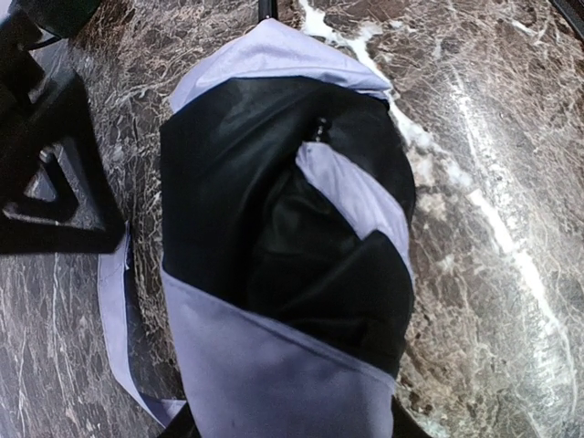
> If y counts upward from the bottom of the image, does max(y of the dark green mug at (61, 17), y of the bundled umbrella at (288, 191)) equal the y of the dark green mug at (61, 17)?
Yes
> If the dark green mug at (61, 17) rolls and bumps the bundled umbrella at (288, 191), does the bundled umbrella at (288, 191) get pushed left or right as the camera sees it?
Right
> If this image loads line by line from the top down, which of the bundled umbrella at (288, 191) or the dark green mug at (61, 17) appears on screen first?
The dark green mug
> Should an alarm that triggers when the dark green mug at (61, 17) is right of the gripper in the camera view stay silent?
Yes
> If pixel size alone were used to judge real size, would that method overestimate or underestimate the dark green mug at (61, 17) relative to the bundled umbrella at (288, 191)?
Underestimate
